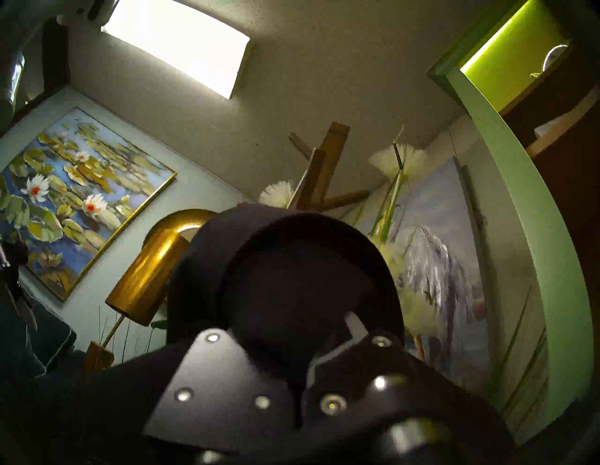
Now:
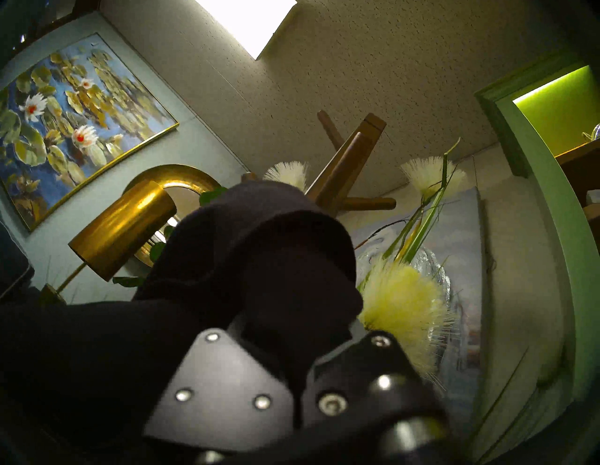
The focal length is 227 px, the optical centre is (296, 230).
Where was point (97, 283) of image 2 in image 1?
[138, 331]
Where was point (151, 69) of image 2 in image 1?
[138, 130]
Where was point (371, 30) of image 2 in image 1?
[321, 43]
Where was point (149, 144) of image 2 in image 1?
[155, 197]
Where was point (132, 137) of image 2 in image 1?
[138, 195]
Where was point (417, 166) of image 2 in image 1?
[381, 156]
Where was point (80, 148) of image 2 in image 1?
[93, 216]
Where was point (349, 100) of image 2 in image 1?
[320, 111]
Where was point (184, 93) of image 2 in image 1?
[174, 144]
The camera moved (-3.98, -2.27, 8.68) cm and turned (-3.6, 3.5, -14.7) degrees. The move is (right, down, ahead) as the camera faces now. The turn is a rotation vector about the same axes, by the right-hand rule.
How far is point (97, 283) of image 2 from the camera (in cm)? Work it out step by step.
In image 1: (138, 331)
Lens distortion: too large to triangulate
Depth by eye ≈ 110.2 cm
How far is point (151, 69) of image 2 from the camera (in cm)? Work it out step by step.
In image 1: (138, 130)
Lens distortion: too large to triangulate
Depth by eye ≈ 157.0 cm
